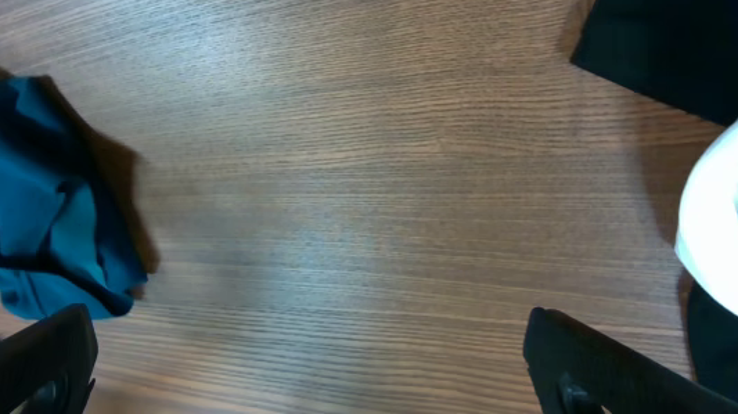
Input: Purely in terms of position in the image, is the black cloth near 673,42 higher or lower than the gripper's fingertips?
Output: Higher.
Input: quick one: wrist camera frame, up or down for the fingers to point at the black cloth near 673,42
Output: Up.
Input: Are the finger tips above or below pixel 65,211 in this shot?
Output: Below.
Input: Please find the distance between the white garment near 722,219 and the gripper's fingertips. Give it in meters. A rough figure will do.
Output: Roughly 0.22 m.
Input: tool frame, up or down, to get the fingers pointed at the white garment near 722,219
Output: Down.
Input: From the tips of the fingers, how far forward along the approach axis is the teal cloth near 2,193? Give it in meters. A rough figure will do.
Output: Roughly 0.24 m.
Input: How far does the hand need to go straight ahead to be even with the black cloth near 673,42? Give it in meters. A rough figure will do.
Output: Roughly 0.14 m.
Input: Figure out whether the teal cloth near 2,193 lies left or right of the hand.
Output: Left.
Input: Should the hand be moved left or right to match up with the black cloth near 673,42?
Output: Right.
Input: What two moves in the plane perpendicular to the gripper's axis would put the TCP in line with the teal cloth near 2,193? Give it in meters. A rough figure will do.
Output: Left by 0.25 m; down by 0.10 m.
